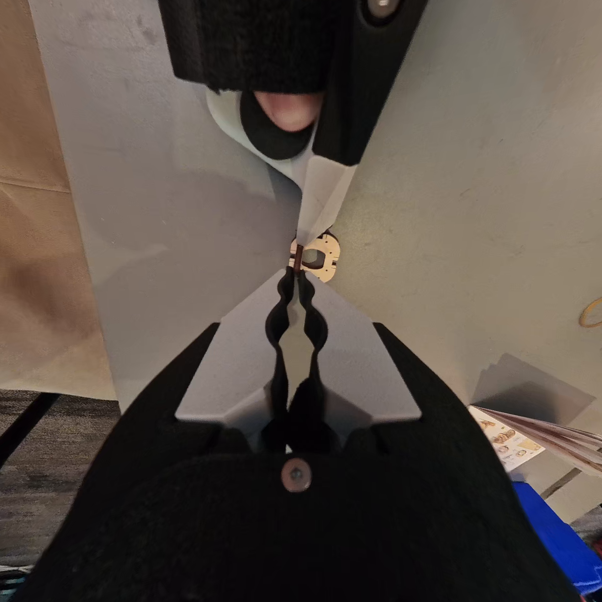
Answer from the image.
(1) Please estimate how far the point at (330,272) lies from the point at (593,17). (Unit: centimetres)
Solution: 16.6 cm
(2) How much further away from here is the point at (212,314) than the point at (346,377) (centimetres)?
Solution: 9.5 cm
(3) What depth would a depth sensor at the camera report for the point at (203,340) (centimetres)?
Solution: 8.8 cm
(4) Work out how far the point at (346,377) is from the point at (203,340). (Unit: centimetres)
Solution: 5.0 cm
